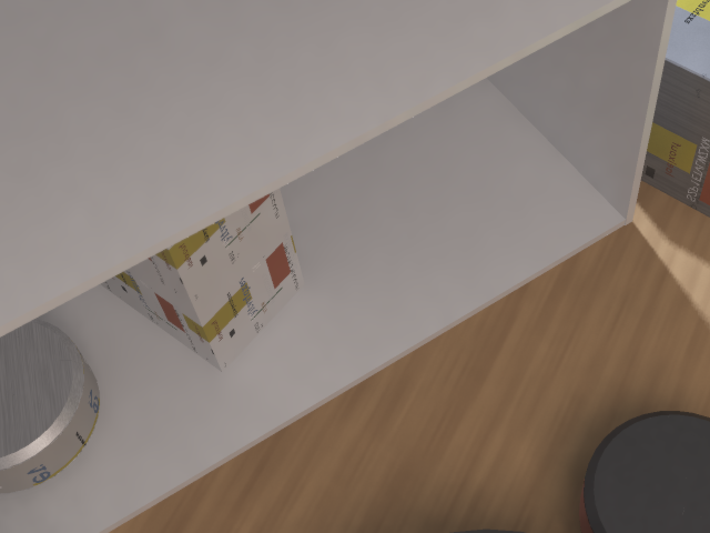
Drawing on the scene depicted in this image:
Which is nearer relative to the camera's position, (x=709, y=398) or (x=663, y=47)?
(x=663, y=47)

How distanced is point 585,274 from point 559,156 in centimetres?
7.9

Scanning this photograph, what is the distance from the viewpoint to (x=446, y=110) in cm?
63.3

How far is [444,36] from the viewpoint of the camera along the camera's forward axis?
0.422 metres

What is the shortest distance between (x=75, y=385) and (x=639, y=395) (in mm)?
279

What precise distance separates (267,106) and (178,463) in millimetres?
203

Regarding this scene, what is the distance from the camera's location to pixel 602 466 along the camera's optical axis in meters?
0.468

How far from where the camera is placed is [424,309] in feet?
1.828

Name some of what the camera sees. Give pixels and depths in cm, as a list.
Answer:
- can [9,410]: 50.9 cm

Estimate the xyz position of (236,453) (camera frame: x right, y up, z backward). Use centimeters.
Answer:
(-5.9, -9.3, -52.5)

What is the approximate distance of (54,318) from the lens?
1.897 feet

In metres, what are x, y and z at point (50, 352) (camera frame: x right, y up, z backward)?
(-0.151, -0.043, -0.525)

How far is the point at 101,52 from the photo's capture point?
0.437 meters

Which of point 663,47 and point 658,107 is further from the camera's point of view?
point 658,107

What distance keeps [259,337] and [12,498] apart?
146 mm

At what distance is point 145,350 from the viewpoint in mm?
561

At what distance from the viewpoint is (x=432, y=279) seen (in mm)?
567
